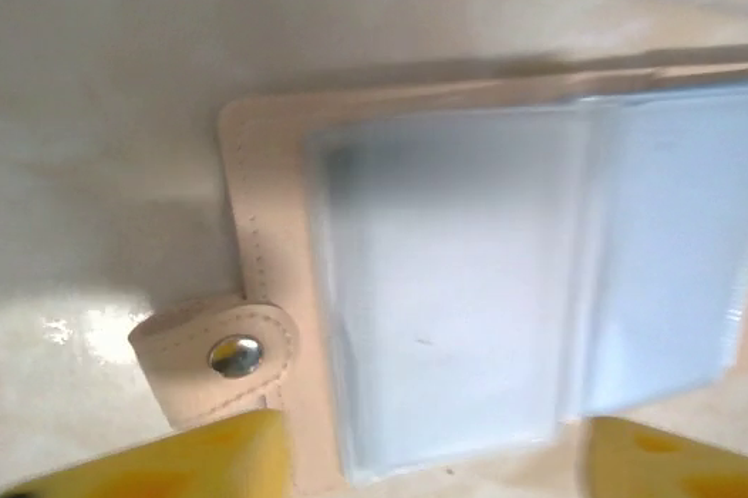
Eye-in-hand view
Is the metal snap seen at x=236, y=356 too wide to go between the gripper's fingers at their full opening of 2.2 centimeters?
[1] Yes
[2] No
Answer:
[2] No
In camera-relative terms, what left/right, up/down and forward/back movement carries the card holder seen at x=353, y=337 to the position of the metal snap seen at x=236, y=356?
[1] left: 2 centimeters, down: 0 centimeters, back: 1 centimeter
[2] right: 2 centimeters, down: 0 centimeters, back: 1 centimeter
Answer:
[1] left: 2 centimeters, down: 0 centimeters, back: 1 centimeter
